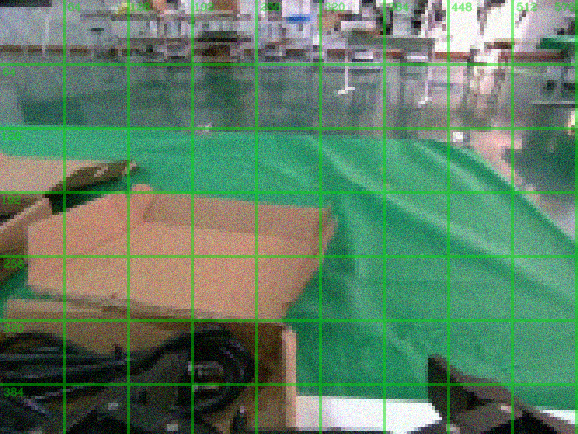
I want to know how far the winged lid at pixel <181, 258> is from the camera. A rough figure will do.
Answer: 36 cm
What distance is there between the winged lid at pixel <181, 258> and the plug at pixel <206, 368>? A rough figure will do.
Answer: 14 cm
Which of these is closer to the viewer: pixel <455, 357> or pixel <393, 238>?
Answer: pixel <455, 357>
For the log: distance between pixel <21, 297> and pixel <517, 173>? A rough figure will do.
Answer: 249 cm
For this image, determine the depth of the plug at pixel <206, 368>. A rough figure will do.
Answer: 25 cm
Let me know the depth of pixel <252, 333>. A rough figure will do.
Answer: 26 cm
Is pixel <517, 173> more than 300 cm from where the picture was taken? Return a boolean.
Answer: false
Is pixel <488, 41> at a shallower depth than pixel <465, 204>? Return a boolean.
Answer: false
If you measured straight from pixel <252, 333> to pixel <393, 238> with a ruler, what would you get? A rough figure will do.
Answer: 23 cm
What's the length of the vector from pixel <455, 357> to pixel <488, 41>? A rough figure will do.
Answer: 449 cm
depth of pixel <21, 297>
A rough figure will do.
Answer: 34 cm
